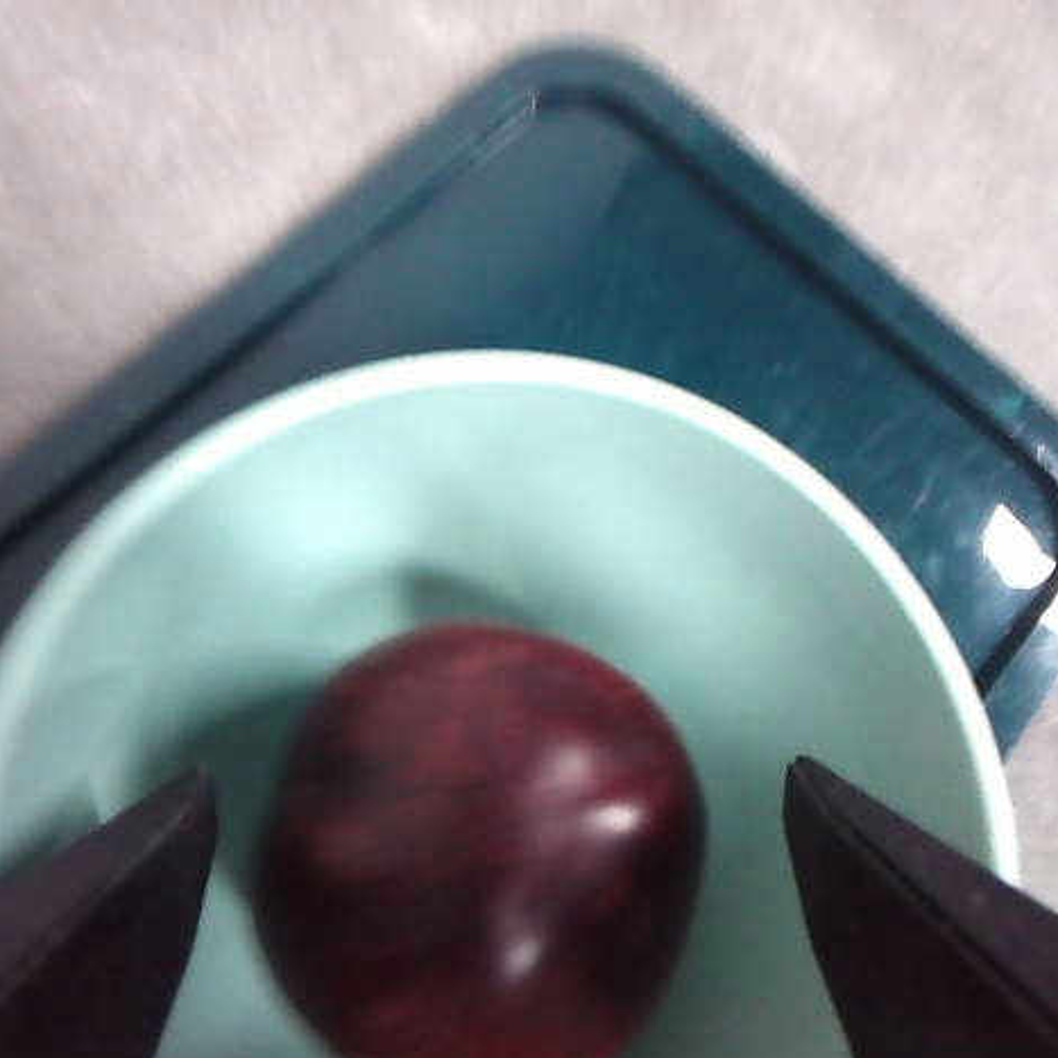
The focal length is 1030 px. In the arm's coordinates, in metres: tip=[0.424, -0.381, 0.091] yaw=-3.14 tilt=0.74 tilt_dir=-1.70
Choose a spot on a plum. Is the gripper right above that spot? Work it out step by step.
Plum: pixel (476, 852)
Where the gripper would land: (512, 792)
Error right in the picture ≈ -0.005 m
Error up in the picture ≈ -0.007 m
Picture right, in the arm's axes = (cos(yaw), sin(yaw)) = (cos(-3.14), sin(-3.14)) = (-1.000, -0.002)
Picture up, in the arm's axes = (-sin(yaw), cos(yaw)) = (0.002, -1.000)
Move = error right × picture right + error up × picture up = -0.005 × (-1.000, -0.002) + (-0.007) × (0.002, -1.000) = (0.005, 0.007) m
Goal = tip + move = (0.424, -0.381) + (0.005, 0.007) = (0.429, -0.374) m
Length of the move = √(0.005² + 0.007²) = 0.009 m
Lined up (within 0.02 m)? 0.009 < 0.02, so yes
